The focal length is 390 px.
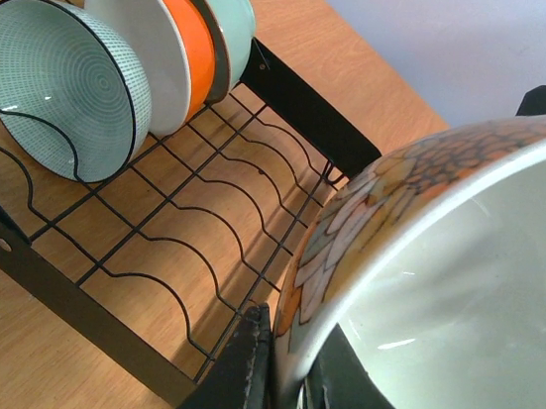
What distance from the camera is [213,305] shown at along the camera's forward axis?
29.0 centimetres

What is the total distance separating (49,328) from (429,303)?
0.699 feet

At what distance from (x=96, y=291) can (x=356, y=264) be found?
0.234m

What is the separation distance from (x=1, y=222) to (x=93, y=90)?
4.62 inches

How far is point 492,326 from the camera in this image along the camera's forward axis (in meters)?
0.128

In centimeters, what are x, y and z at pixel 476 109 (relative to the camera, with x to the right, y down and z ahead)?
(38.0, -17.8, 70.3)

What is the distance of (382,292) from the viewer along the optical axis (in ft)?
0.394

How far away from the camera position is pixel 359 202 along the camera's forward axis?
77 millimetres

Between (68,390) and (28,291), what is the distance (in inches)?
2.44

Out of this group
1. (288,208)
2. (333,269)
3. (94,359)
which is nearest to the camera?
(333,269)

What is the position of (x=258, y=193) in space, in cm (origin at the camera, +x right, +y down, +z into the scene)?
(-1.4, -1.1, 36.8)

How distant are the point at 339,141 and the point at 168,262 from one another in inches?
8.25

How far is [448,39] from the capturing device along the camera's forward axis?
0.664 metres

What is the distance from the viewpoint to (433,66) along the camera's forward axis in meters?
0.698

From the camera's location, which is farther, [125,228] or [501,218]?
[125,228]

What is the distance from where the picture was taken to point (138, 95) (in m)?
0.222

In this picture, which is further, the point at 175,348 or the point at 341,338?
the point at 175,348

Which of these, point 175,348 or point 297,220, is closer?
point 175,348

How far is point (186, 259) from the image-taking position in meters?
0.297

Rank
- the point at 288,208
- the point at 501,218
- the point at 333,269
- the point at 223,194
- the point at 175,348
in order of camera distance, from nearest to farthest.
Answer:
1. the point at 333,269
2. the point at 501,218
3. the point at 175,348
4. the point at 223,194
5. the point at 288,208

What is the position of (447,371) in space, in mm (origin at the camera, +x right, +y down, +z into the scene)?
(58, 56, 129)

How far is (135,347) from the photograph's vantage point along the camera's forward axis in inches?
7.57

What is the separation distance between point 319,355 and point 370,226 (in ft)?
0.078
